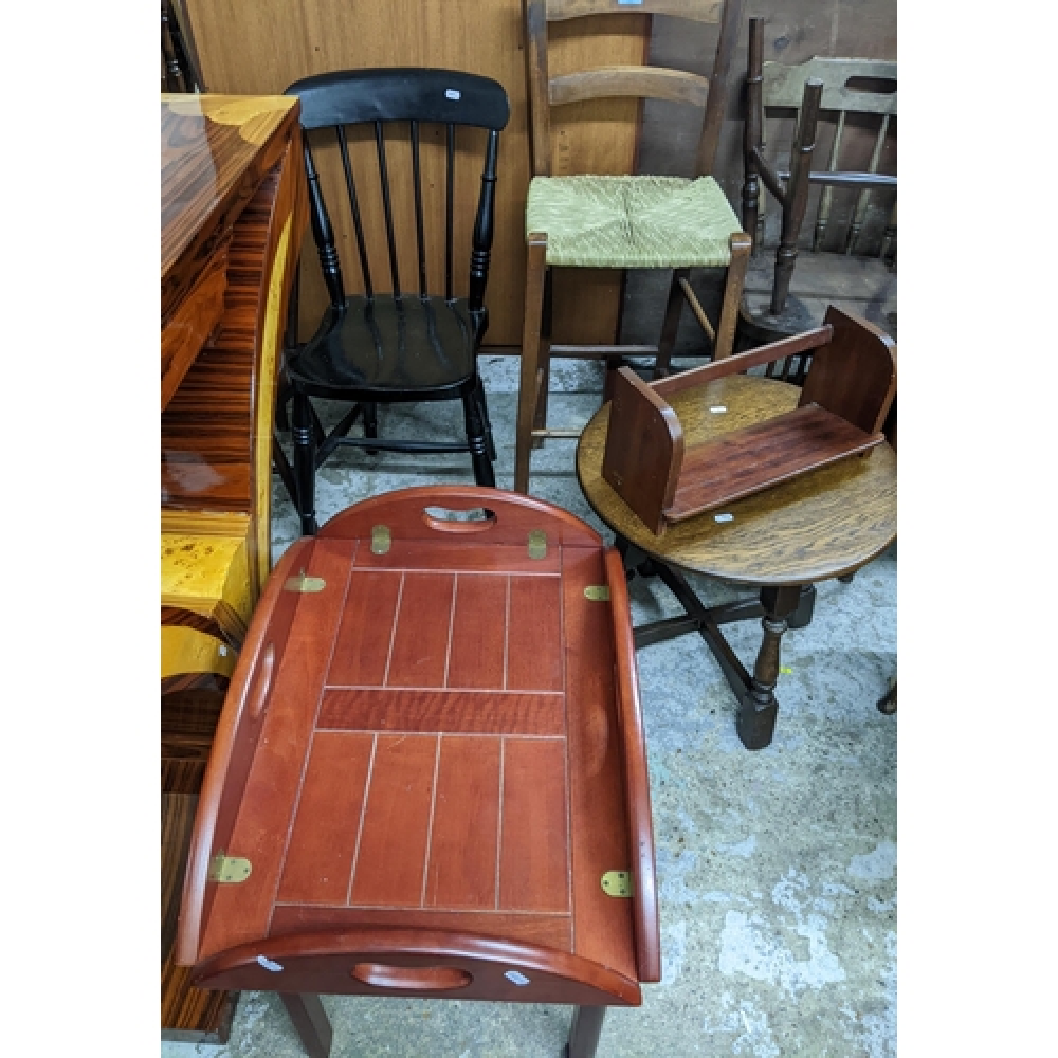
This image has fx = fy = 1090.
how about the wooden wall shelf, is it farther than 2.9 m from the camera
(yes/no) no
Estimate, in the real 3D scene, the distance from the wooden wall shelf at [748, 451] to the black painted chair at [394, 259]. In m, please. 0.74
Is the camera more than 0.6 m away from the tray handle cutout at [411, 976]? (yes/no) yes
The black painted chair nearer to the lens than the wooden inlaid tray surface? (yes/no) no
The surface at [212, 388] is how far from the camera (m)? 1.30
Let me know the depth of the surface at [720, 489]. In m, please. 1.47
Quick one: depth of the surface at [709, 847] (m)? 1.52
